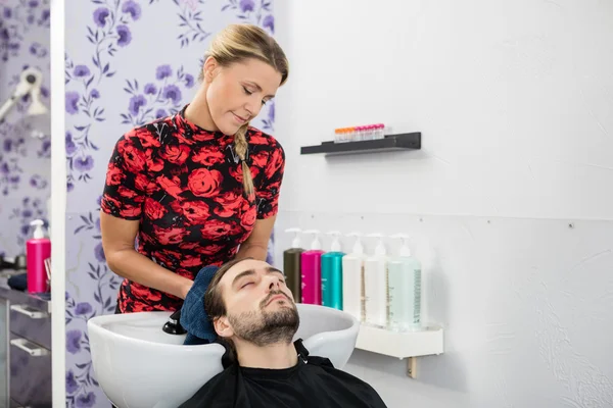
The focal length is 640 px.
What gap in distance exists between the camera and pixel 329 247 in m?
2.32

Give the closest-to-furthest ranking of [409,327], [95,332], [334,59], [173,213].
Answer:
[95,332]
[173,213]
[409,327]
[334,59]

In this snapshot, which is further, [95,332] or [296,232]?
[296,232]

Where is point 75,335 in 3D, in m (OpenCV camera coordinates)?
(-0.75, 0.43, 2.08)

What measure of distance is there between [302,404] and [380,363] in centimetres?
86

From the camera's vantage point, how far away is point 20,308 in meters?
2.49

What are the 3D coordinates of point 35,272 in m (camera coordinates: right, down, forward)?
(-1.05, 0.27, 2.48)

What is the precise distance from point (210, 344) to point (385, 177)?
1.01m

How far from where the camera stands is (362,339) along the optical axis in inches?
79.3

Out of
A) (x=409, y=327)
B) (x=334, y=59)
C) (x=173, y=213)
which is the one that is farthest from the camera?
(x=334, y=59)

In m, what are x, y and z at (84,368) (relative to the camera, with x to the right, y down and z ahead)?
(-0.72, 0.54, 2.09)

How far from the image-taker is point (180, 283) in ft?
4.87

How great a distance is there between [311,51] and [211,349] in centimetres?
146

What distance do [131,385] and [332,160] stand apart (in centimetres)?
126

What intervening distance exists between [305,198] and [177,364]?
1266mm

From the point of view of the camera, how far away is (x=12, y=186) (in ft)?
10.2

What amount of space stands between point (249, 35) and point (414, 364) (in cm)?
115

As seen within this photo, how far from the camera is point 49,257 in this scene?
98.8 inches

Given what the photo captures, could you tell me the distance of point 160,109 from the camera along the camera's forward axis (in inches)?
88.7

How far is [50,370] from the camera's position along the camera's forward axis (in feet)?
7.70

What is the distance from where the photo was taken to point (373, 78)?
2.19 meters

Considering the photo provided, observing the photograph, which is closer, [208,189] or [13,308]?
[208,189]

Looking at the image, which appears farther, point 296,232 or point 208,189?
point 296,232
